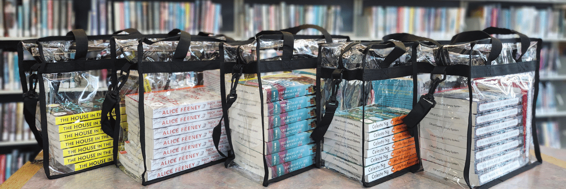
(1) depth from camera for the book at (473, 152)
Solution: The camera sees the book at (473, 152) at a depth of 87.5 centimeters.
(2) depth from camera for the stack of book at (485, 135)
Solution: The camera sees the stack of book at (485, 135) at a depth of 89.2 centimeters.
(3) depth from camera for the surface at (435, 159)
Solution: The camera sees the surface at (435, 159) at a depth of 93.2 centimeters.
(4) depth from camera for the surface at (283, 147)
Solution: The camera sees the surface at (283, 147) at a depth of 93.8 centimeters.
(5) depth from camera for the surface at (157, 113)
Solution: The camera sees the surface at (157, 113) at a depth of 89.1 centimeters.
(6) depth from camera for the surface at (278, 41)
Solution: The camera sees the surface at (278, 41) at a depth of 96.2 centimeters.
